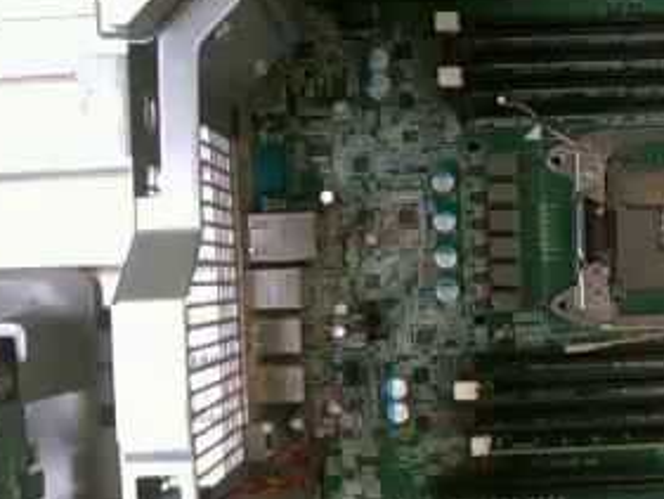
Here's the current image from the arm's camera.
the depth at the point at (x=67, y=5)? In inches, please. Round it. About 16 in
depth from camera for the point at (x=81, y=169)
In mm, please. About 396 mm
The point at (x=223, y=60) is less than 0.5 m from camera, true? Yes
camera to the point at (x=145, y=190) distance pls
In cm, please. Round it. About 23 cm
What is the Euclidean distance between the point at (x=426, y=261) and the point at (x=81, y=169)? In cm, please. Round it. About 15 cm
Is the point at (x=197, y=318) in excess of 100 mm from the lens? Yes
